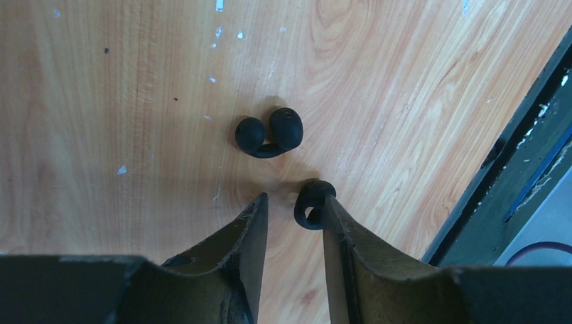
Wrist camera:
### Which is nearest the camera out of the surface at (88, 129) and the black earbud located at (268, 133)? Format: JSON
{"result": "surface at (88, 129)"}

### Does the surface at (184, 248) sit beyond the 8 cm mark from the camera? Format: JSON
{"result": true}

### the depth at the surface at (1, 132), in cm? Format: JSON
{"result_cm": 9.4}

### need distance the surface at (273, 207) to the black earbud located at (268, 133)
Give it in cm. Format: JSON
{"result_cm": 4.5}

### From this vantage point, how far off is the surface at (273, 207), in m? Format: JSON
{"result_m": 0.158}

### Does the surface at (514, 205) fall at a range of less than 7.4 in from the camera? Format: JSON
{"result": false}

